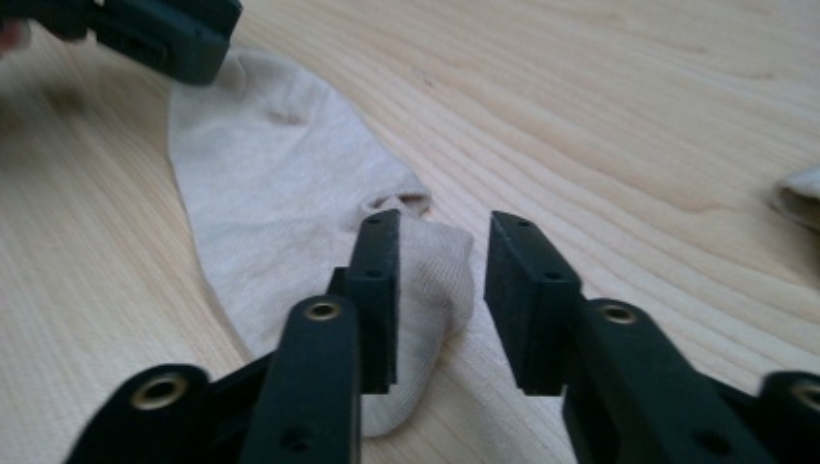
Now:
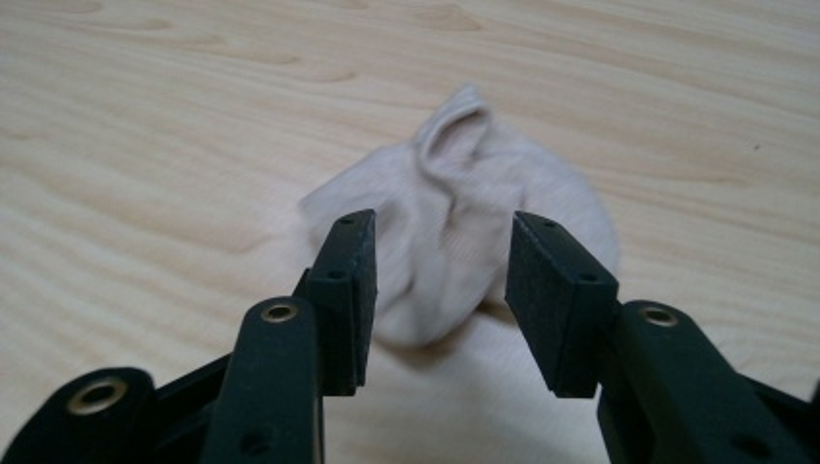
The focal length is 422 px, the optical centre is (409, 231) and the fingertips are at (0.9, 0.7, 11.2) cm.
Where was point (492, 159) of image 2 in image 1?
out of view
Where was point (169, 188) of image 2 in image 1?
[603, 136]
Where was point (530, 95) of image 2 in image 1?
out of view
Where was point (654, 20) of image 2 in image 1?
out of view
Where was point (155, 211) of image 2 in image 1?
[595, 153]
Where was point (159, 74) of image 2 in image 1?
[567, 37]
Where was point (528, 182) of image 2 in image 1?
out of view
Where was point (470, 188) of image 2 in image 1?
out of view
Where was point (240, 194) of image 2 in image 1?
[677, 159]
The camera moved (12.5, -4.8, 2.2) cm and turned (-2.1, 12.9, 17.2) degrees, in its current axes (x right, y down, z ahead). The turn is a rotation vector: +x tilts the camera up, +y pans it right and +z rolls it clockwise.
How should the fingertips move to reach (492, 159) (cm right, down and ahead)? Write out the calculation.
Match in image 1: out of view, so can't triangulate
Depth by eye ≈ 16.9 cm
Right of the camera = (x − centre x) × depth ÷ focal length = (492 − 409) × 16.9 ÷ 422 = 3.3 cm
Down from the camera = (y − centre y) × depth ÷ focal length = (159 − 231) × 16.9 ÷ 422 = -2.9 cm
Offset = (right, down, depth) − fingertips = (3.3, -2.9, 16.9) − (0.9, 0.7, 11.2) = (2.4, -3.6, 5.7) cm
Between the fingers? no
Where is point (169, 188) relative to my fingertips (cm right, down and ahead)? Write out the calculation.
Match in image 1: (603, 136)
Lens distortion: small
Corrected for the turn = (603, 136) rotated by (2.1, -12.9, -17.2) degrees = (464, 90)
Disparity in x = 464 − 169 = 295 px
Pixels from centre = 464 − 409 = 55 px
Depth = (focal length × move right − pixels from centre × move ahead) ÷ disparity = (422 × 12.5 − 55 × 2.2) ÷ 295 = (5275 − 121) ÷ 295 = 5154 ÷ 295 = 17.5 cm
Right of the camera = (x − centre x) × depth ÷ focal length = (169 − 409) × 17.5 ÷ 422 = -10.0 cm
Down from the camera = (y − centre y) × depth ÷ focal length = (188 − 231) × 17.5 ÷ 422 = -1.8 cm
Offset = (right, down, depth) − fingertips = (-10.0, -1.8, 17.5) − (0.9, 0.7, 11.2) = (-10.9, -2.5, 6.3) cm
Between the fingers? no
